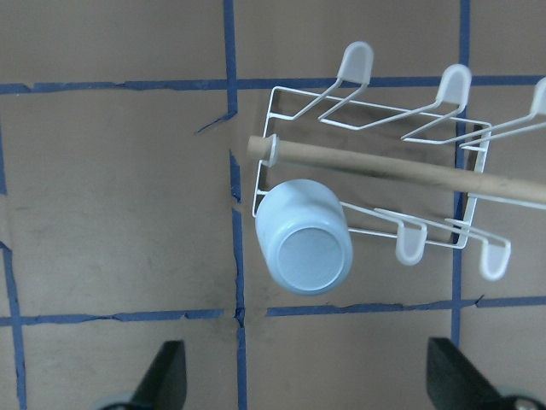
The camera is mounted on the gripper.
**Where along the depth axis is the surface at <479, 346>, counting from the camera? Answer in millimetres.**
about 443 millimetres

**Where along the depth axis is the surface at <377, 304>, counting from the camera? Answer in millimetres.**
about 433 millimetres

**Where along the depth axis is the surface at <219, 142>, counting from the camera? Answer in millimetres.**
about 404 millimetres

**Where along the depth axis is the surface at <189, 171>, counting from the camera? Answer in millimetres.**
about 406 millimetres

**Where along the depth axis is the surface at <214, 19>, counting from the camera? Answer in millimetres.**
about 389 millimetres

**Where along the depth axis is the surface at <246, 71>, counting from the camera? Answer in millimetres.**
about 397 millimetres

